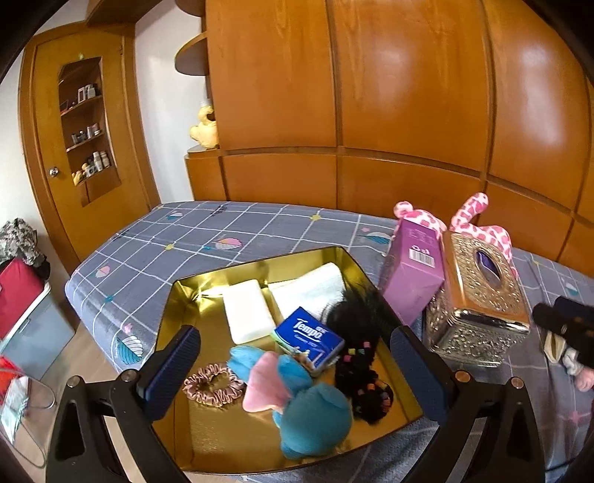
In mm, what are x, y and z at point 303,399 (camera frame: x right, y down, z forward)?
(7, 116, 163)

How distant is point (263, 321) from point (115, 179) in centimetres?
185.0

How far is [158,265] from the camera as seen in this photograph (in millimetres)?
454

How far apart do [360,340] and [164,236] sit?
0.573 meters

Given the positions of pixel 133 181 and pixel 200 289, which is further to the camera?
pixel 133 181

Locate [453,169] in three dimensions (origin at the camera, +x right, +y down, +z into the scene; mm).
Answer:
(387, -219, 426)

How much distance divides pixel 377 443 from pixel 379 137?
1.898 feet

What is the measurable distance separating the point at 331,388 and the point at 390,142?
0.524m

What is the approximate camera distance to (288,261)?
0.360 m

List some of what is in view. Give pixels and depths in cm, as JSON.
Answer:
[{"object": "gold tray", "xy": [178, 294], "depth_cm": 32.7}]

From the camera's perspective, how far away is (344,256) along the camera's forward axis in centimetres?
35.0

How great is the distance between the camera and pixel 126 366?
25.3 centimetres

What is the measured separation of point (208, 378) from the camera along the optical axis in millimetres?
232

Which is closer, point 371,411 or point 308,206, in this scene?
point 371,411

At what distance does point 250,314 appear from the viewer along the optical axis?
29.8 cm

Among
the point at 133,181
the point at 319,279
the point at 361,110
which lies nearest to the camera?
the point at 319,279

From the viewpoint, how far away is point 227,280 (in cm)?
35.5

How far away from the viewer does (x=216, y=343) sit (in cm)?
28.7
